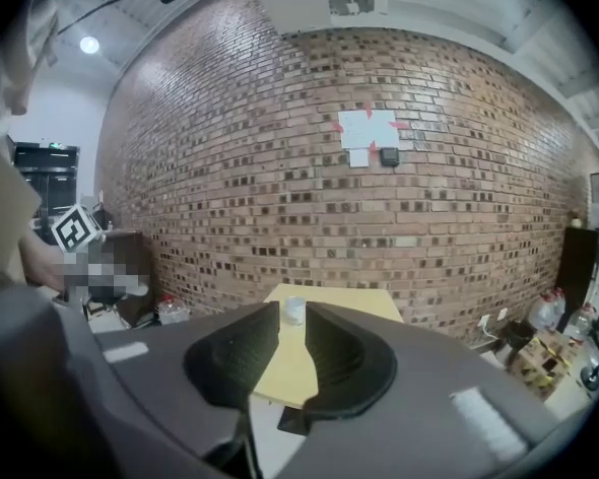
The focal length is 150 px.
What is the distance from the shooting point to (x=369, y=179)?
0.686 metres

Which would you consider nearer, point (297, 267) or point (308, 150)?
point (308, 150)

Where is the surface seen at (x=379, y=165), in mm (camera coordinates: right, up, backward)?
(396, 355, -661)

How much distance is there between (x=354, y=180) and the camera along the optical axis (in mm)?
704

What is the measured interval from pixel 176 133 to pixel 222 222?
959 millimetres

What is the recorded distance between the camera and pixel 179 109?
855mm

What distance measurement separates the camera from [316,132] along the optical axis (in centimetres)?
69.3

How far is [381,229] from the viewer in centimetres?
72.1

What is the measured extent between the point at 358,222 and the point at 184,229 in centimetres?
124.7

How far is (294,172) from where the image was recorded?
762 mm

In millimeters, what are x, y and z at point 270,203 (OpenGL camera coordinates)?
(-161, 200, -828)

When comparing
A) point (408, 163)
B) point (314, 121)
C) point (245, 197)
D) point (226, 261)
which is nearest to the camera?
point (408, 163)

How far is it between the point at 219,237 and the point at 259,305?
995 millimetres

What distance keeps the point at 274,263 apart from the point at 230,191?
1.705 feet

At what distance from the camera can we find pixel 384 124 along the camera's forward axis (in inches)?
23.80

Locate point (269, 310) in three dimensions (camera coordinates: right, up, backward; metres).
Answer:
(-0.021, -0.050, -0.103)

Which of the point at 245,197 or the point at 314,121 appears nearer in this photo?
the point at 314,121

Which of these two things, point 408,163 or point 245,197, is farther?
point 245,197

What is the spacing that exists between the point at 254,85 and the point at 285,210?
0.871m

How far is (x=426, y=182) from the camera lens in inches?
24.29

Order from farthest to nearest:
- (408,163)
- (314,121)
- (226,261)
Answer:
(226,261)
(314,121)
(408,163)

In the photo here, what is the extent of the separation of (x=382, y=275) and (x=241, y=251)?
2.738 feet

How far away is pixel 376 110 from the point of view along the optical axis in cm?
59.5
